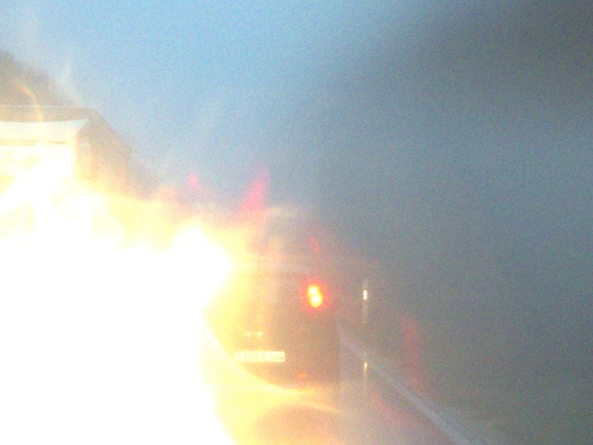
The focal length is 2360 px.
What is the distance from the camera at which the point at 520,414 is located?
75.4 ft

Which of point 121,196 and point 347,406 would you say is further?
point 121,196

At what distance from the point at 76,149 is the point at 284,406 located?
18654mm

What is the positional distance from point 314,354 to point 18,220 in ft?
59.9

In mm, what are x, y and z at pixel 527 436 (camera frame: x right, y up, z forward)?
(1944, -1787, 19872)

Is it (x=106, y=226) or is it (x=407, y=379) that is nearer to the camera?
(x=407, y=379)

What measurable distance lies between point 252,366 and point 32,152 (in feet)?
61.0

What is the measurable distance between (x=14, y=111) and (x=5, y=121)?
0.82ft

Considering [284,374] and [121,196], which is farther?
[121,196]

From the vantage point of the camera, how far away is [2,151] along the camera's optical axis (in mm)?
41094

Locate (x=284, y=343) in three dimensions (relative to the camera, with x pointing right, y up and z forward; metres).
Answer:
(-0.12, -1.19, 23.19)

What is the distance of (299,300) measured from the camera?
23225mm

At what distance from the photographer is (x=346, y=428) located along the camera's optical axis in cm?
2316

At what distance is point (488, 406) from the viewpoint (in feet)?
76.0

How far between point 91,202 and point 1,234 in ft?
5.47

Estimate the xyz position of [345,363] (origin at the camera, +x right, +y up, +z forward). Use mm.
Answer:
(483, -1372, 23120)

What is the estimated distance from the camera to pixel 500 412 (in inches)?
891

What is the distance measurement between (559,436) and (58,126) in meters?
24.3

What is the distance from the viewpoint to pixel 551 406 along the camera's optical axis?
2321cm

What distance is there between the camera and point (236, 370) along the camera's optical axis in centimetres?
2313

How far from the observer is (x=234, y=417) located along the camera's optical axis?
23.1m
